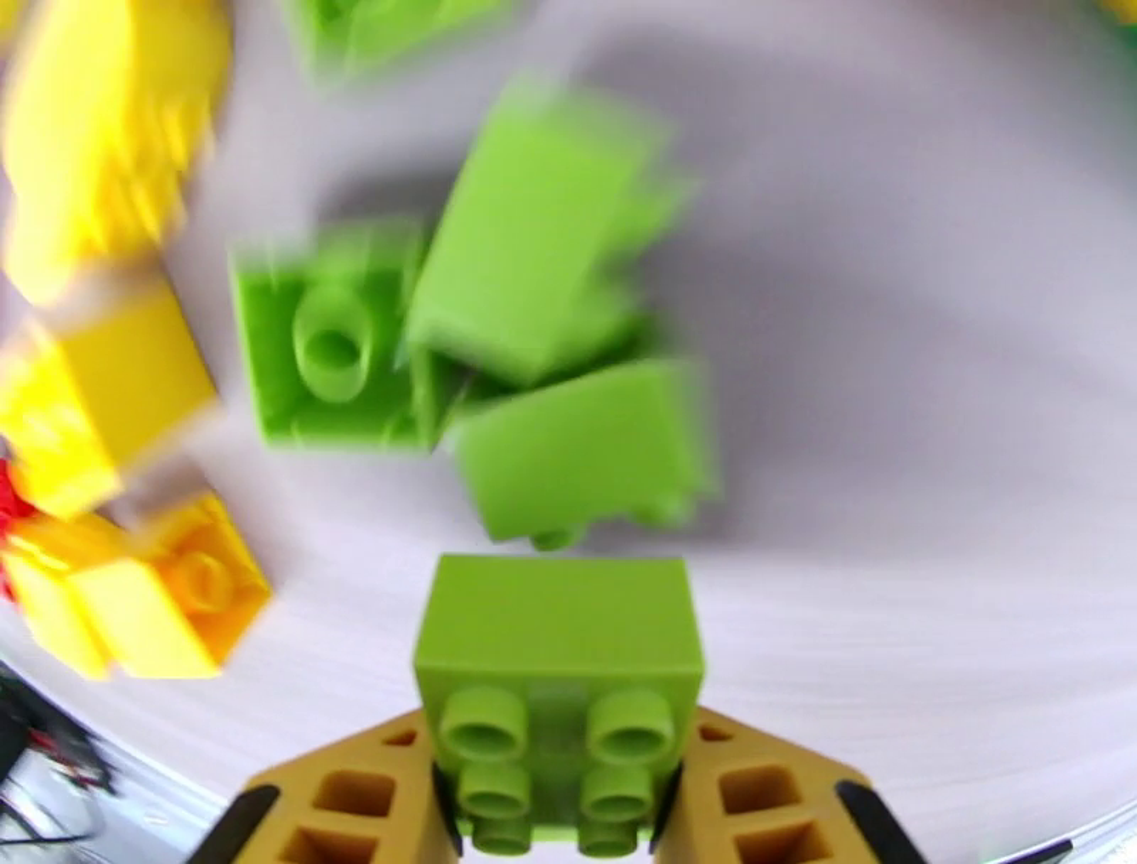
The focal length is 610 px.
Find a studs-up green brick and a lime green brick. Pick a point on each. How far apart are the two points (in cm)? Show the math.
Studs-up green brick: at (559, 667), depth ≈ 5.6 cm
Lime green brick: at (610, 442), depth ≈ 7.5 cm
Gap across the image ≈ 2.3 cm
Depth gap = 7.5 − 5.6 = 1.9 cm
Total distance = √(gap across the image² + depth gap²) = √(2.3² + 1.9²) = 3.0 cm
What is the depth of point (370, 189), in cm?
9.5
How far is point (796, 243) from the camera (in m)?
0.091
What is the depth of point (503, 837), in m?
0.069
